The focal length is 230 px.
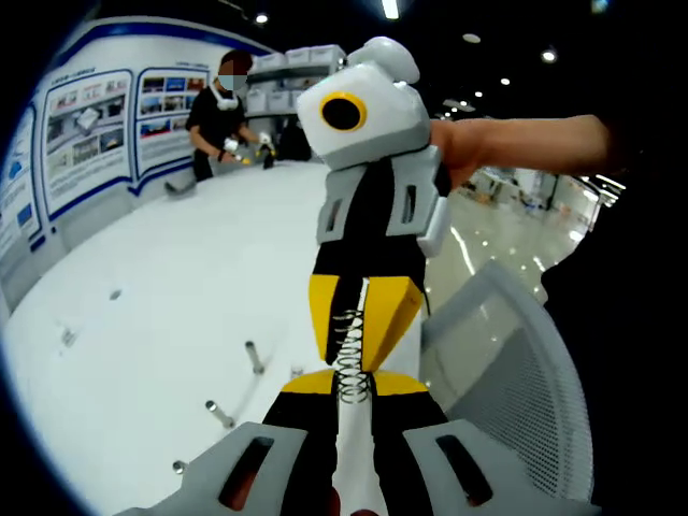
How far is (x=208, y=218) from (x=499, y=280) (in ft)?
2.543

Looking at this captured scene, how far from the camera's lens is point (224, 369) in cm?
24.7

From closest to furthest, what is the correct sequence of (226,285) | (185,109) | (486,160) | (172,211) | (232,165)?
(486,160)
(226,285)
(172,211)
(232,165)
(185,109)

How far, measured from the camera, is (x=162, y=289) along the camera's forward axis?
1.128ft

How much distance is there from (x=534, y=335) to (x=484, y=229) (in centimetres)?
366.8

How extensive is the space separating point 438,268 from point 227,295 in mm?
2043

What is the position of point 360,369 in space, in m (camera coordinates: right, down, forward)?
(0.006, 0.052, 0.103)

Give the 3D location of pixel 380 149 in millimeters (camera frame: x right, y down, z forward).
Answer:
(20, -71, 129)

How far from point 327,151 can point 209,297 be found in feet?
1.140

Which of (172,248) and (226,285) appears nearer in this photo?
(226,285)

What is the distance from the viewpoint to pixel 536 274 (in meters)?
2.181

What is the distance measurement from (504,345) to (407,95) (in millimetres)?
274

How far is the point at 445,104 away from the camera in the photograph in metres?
4.588

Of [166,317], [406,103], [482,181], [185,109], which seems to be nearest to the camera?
[406,103]

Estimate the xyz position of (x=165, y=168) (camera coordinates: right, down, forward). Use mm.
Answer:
(-1834, -956, 1594)

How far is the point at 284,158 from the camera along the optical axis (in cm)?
214.6

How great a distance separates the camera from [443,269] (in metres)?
2.090

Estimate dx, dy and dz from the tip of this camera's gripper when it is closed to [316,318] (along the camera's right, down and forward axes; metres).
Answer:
(-0.020, -0.029, 0.003)

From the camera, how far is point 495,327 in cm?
24.0

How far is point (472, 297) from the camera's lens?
0.294 m

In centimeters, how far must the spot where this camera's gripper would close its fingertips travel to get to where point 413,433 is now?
6.6

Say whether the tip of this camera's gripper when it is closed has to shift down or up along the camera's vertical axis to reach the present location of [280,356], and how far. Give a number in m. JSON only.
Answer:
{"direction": "down", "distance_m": 0.068}

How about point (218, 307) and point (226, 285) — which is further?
point (226, 285)

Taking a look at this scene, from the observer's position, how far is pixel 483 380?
0.217 metres

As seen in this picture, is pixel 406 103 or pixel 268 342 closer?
pixel 406 103

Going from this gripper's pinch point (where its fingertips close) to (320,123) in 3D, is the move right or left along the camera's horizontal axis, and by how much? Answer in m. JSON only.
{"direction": "left", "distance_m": 0.019}

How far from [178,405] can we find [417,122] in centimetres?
36.5
